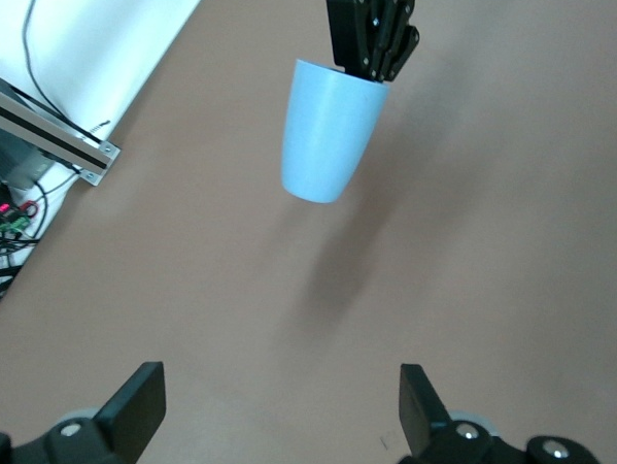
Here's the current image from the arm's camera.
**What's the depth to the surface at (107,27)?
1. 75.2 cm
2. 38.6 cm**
1

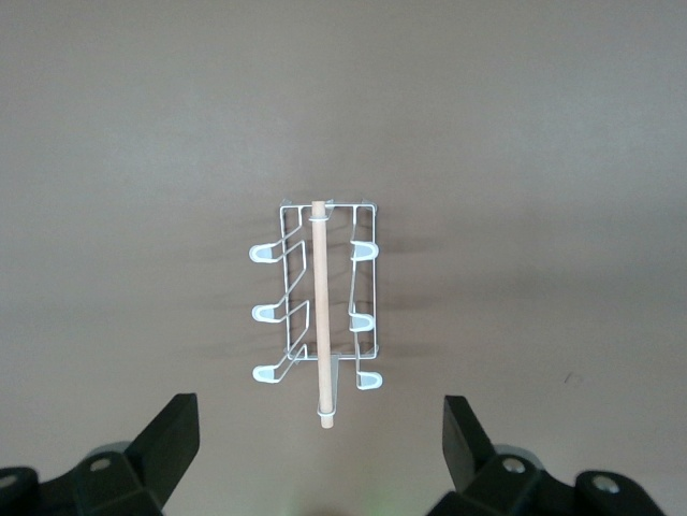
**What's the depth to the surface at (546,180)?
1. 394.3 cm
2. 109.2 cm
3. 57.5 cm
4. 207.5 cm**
3

